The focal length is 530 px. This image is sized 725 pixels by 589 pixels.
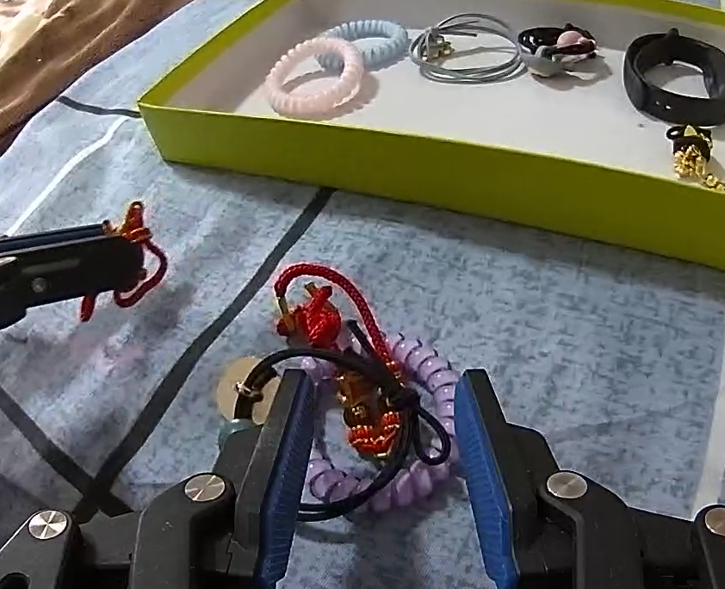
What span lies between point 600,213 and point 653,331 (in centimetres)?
4.0

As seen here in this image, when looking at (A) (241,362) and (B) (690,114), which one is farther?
(B) (690,114)

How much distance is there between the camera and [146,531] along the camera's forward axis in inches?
2.70

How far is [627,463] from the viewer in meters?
0.120

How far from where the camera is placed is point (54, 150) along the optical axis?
10.66 inches

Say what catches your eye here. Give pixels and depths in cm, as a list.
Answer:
- green tray (470, 184): 16.7 cm

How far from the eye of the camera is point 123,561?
0.068 meters

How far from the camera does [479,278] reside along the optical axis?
16.5 centimetres

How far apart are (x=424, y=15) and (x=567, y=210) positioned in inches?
7.00

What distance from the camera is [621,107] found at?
7.91 inches

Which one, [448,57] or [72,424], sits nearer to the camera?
[72,424]

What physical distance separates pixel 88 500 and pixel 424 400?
0.105 m

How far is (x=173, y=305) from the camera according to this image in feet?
0.597

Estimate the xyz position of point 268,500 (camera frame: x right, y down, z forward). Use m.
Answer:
(-0.015, 0.033, 0.078)

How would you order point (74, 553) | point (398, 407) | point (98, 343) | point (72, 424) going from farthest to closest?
point (98, 343) > point (72, 424) > point (398, 407) > point (74, 553)

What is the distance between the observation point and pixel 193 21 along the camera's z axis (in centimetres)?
35.7

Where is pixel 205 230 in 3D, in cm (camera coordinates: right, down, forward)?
(-6.2, -2.5, 20.3)

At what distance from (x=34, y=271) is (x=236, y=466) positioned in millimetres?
95
